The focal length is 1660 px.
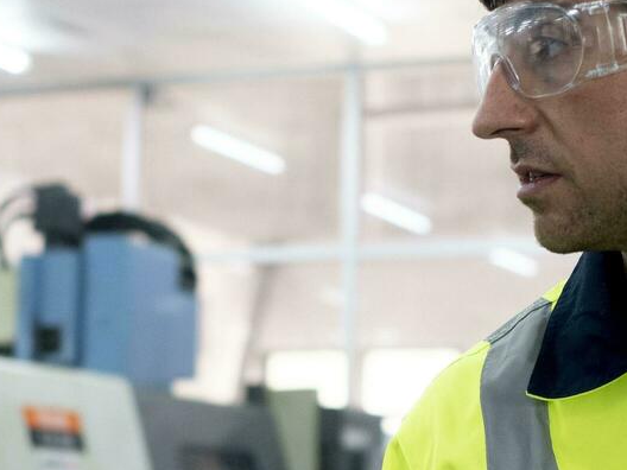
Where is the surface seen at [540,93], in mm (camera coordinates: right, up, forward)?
(225, 140, 1642)

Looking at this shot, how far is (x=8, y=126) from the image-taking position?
10865 mm

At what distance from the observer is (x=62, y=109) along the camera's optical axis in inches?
426

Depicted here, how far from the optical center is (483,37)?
170cm

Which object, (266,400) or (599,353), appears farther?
(266,400)

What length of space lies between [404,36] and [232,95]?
1495mm

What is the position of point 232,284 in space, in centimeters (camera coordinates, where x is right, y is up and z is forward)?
(-50, -31, 1030)

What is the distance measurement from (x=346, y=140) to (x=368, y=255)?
2.40 ft

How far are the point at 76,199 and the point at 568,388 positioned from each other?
9.07ft

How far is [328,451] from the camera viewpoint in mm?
4068

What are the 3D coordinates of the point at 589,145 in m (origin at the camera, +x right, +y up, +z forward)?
(0.27, 0.09, 1.63)

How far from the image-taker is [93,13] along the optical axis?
904 centimetres

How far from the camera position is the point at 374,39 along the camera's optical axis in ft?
30.7

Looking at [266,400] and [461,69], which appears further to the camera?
[461,69]

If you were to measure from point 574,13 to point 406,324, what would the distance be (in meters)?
8.21

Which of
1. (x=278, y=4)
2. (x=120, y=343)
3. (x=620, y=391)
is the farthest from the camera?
(x=278, y=4)

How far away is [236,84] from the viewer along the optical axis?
10.4 metres

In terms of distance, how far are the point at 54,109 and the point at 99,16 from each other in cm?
184

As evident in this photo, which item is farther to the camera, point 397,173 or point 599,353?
point 397,173

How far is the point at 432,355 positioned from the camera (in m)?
9.78

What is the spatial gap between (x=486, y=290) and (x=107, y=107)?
2.80 m

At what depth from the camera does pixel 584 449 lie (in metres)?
1.60

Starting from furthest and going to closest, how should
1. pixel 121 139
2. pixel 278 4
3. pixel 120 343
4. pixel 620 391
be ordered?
1. pixel 121 139
2. pixel 278 4
3. pixel 120 343
4. pixel 620 391
